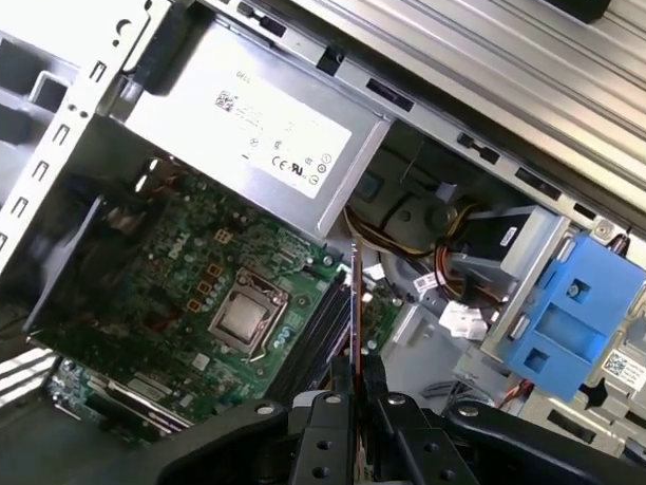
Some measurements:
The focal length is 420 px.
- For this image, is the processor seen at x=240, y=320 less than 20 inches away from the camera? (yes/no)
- Yes.
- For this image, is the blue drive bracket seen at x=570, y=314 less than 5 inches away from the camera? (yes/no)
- No.
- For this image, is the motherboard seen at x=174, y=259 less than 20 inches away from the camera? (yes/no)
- Yes.
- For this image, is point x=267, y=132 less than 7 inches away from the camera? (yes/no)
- No.
